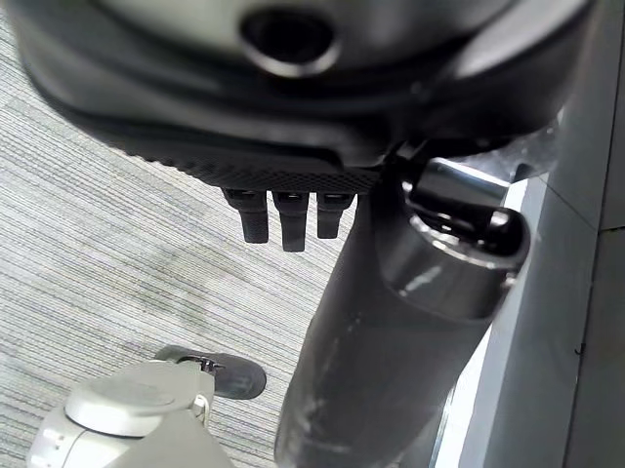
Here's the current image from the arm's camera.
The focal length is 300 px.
Please tell me the depth of pixel (189,153) as seen from the camera. Use cm. Answer in a sentence.
Answer: Pixel (189,153) is at a depth of 6.1 cm.
For the log: distance between pixel (242,356) and pixel (240,171), in cm? Answer in a sentence.
Answer: As the crow flies, pixel (242,356) to pixel (240,171) is 56.4 cm.
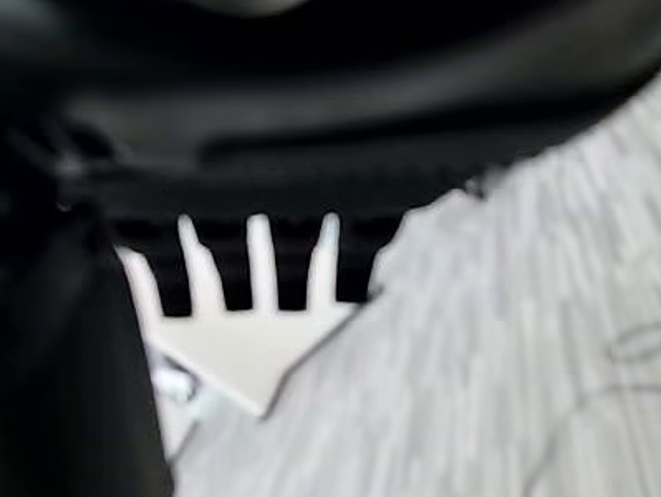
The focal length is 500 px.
Please tell me the depth of pixel (222,186) as seen from the camera. Use cm. Answer in a sentence.
Answer: Pixel (222,186) is at a depth of 6.7 cm.
For the log: distance between pixel (451,179) and pixel (130,299), in cm? Answer in a sentence.
Answer: As the crow flies, pixel (451,179) to pixel (130,299) is 5.0 cm.
